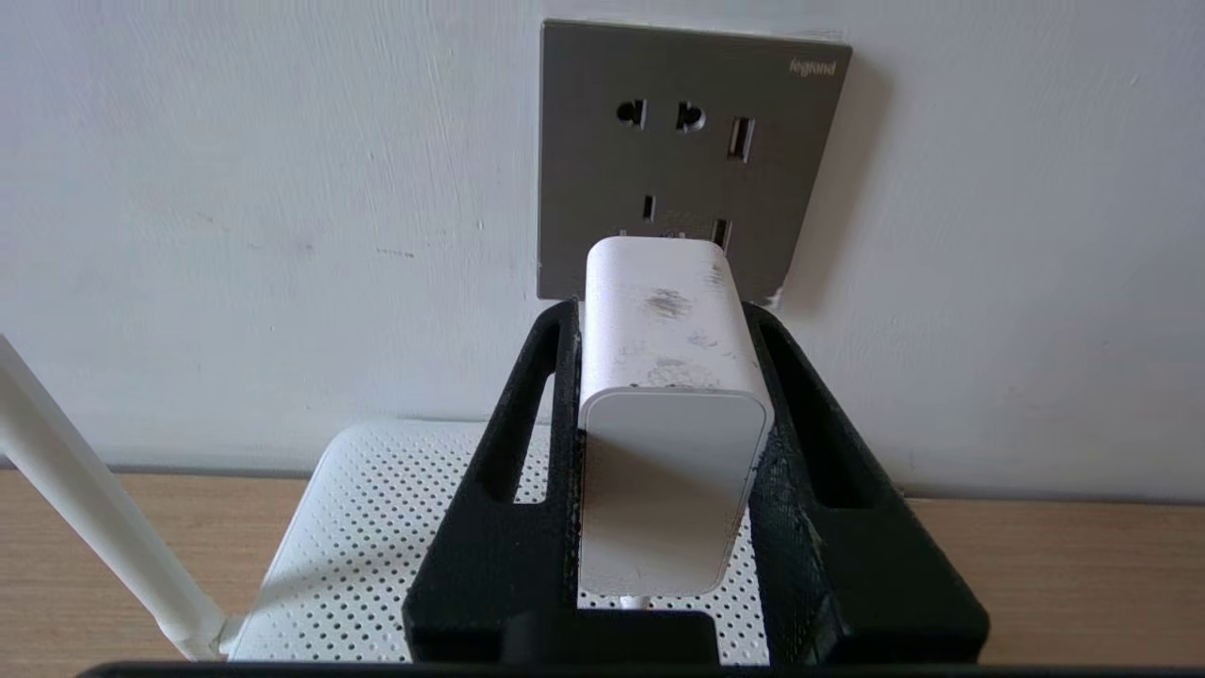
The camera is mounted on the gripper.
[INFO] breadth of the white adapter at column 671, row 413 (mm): 28
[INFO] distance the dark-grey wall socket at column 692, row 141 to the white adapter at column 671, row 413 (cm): 11
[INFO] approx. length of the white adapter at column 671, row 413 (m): 0.07
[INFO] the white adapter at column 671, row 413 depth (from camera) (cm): 8
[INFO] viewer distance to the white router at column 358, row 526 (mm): 220
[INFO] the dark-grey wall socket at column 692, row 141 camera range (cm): 18
